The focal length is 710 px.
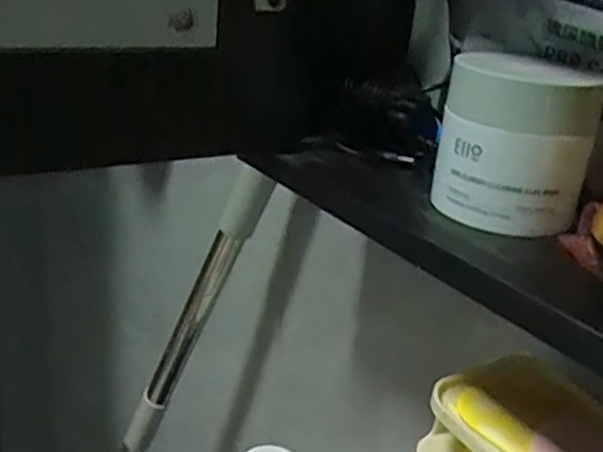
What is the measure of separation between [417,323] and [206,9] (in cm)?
27.2

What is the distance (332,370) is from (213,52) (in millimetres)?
326

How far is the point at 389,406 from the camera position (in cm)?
55.6

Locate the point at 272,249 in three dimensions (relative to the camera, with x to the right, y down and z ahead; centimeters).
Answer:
(-2.7, 2.3, 66.6)

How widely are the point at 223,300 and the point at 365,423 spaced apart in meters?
0.21

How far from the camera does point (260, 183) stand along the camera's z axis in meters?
0.56

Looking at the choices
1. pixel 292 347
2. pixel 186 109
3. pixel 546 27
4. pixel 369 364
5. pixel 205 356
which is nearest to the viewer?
pixel 546 27

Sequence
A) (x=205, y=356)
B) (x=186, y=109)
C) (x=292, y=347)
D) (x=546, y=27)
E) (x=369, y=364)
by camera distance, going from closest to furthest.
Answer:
(x=546, y=27) → (x=186, y=109) → (x=369, y=364) → (x=292, y=347) → (x=205, y=356)

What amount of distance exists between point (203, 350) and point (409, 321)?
0.35 metres

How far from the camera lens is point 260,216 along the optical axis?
590mm

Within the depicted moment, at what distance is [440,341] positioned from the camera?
19.29 inches

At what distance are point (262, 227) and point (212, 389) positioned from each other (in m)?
0.32

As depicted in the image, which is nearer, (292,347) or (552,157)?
(552,157)

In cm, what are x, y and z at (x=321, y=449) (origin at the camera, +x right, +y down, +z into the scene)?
(1.8, 20.2, 63.9)

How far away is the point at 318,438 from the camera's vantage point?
2.092ft

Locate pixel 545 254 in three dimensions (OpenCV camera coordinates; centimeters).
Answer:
(10.9, 1.3, 31.6)

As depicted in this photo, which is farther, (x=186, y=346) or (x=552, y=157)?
(x=186, y=346)

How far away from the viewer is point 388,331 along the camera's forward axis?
0.54m

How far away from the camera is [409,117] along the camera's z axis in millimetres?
404

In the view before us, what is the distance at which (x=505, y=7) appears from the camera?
14.67 inches

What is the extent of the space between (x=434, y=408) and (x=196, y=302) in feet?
1.06

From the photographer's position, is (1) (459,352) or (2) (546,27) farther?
(1) (459,352)

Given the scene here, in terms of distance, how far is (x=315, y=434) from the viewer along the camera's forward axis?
2.099 feet
